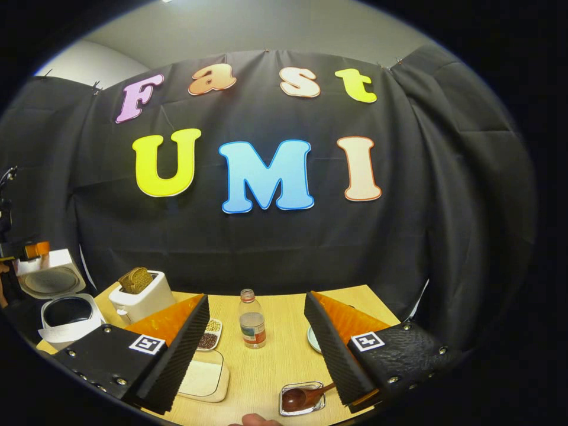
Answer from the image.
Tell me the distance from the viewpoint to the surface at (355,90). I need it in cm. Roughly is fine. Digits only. 77
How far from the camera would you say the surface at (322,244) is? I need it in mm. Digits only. 771
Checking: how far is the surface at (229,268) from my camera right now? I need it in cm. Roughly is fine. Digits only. 73
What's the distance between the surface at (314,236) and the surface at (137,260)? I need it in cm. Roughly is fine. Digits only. 81
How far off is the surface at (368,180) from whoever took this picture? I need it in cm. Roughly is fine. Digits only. 78
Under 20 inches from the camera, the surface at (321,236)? no
